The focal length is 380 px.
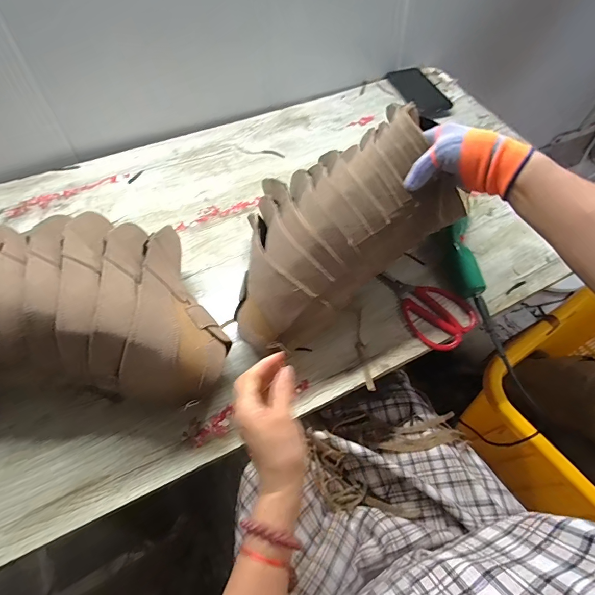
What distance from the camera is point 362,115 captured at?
86.9 cm

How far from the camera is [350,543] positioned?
1.440 feet

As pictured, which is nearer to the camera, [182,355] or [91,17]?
[182,355]

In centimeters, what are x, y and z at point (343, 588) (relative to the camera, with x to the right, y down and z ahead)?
(4.9, 31.3, 39.8)

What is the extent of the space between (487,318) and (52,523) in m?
0.600

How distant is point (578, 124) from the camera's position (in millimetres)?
1612

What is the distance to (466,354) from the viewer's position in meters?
1.021

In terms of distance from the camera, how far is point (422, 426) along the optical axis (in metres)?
0.553

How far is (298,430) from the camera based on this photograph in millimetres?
359

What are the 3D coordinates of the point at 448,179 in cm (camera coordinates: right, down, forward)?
(18.6, -14.4, 47.4)

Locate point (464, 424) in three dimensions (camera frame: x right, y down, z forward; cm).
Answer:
(35.4, 27.0, 79.9)

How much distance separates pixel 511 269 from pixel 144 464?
0.614 metres

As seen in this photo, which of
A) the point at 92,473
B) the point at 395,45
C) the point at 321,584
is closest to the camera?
the point at 321,584

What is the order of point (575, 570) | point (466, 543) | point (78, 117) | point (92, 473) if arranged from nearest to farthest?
point (575, 570), point (466, 543), point (92, 473), point (78, 117)

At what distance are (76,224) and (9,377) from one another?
19.0 centimetres

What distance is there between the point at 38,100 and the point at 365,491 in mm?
815

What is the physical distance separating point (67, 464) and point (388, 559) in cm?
38.7

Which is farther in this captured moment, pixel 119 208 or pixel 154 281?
pixel 119 208

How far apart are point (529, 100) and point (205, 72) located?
4.194 feet

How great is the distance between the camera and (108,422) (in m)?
0.465

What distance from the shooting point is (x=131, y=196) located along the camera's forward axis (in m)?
0.691

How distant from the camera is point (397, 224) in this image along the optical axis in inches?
19.02

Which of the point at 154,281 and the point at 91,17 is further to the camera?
the point at 91,17
